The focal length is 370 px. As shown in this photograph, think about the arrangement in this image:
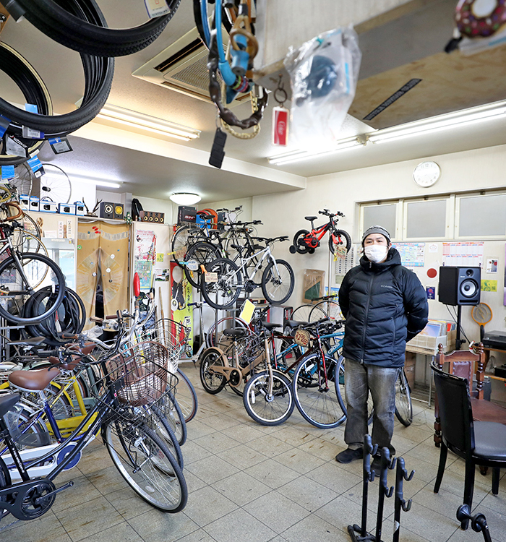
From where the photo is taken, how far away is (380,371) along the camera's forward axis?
8.50 ft

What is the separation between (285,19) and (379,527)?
205 centimetres

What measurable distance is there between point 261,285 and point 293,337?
2.22 metres

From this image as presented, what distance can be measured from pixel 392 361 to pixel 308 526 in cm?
116

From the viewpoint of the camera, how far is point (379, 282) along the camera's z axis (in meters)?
2.64

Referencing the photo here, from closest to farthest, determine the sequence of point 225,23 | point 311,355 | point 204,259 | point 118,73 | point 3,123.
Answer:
point 225,23, point 3,123, point 118,73, point 311,355, point 204,259

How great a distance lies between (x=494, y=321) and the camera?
4.38 meters

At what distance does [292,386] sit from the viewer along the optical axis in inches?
134

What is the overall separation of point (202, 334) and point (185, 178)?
2549mm

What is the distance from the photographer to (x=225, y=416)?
3674mm

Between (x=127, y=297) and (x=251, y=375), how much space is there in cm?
243

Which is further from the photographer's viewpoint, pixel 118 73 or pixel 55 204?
pixel 55 204

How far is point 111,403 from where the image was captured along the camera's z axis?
2125 mm

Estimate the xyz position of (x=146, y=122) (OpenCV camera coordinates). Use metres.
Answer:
(-1.15, -1.61, 3.99)

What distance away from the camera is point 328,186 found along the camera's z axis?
6.04 metres

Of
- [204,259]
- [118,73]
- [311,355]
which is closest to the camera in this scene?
[118,73]

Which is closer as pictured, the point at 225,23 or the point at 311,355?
the point at 225,23

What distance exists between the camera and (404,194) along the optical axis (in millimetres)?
5152

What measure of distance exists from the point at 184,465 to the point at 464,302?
3273 millimetres

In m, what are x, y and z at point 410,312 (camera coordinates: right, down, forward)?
(1.14, 0.30, 2.67)

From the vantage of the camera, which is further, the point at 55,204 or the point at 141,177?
the point at 141,177

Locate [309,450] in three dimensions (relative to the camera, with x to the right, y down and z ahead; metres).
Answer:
(0.46, 1.47, 3.01)

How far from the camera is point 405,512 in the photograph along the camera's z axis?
2.26 meters
